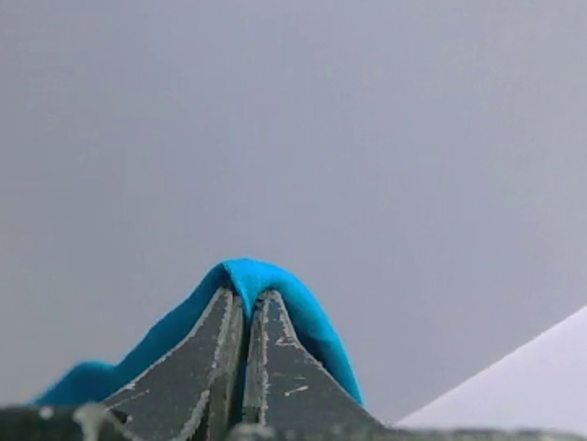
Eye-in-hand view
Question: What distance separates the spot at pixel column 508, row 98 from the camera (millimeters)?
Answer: It's 876 millimeters away.

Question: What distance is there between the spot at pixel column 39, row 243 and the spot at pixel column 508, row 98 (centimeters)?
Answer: Somewhere around 66.4 centimeters.

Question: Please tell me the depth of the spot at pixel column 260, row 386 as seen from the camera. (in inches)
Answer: 3.4 inches or so.

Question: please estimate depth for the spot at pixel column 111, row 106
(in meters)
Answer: The spot at pixel column 111, row 106 sits about 0.773 meters away.

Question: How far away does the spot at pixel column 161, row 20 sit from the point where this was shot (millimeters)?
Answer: The camera is 735 millimeters from the spot at pixel column 161, row 20.

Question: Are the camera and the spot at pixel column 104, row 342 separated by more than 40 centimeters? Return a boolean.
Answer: true

